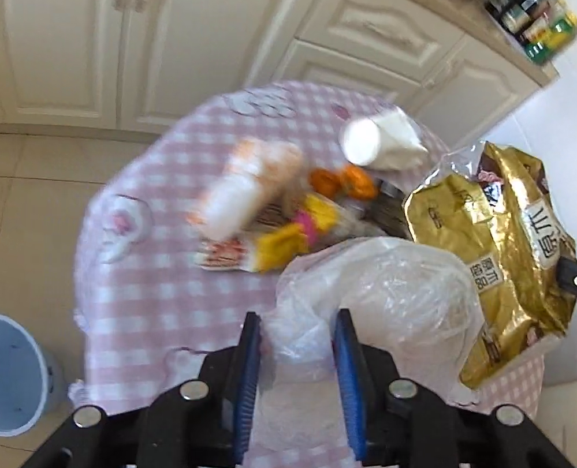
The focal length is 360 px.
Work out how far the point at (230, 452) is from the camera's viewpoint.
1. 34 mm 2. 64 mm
2. 64 mm

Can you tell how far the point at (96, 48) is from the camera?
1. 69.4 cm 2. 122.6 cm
1. 69.4 cm

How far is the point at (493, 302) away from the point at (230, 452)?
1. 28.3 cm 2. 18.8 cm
2. 18.8 cm

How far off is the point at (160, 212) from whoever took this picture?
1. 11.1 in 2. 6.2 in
1. 11.1 in

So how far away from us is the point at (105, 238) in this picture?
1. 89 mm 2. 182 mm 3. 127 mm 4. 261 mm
4. 261 mm

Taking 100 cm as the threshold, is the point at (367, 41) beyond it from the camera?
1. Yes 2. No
2. No

